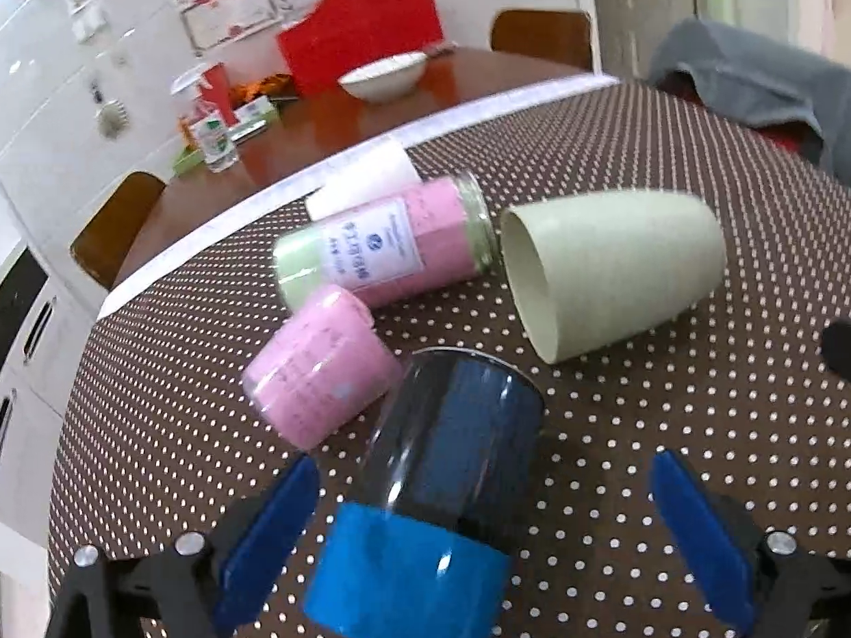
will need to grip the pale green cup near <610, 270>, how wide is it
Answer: I'd put it at 2.8 in.
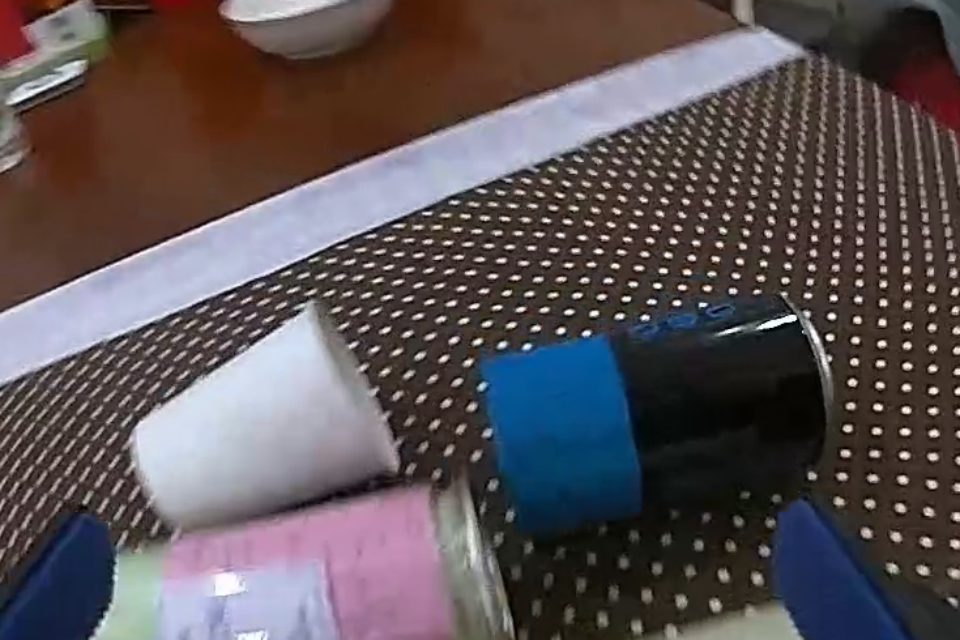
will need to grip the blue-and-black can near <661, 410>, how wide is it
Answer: I'd put it at 2.4 in.
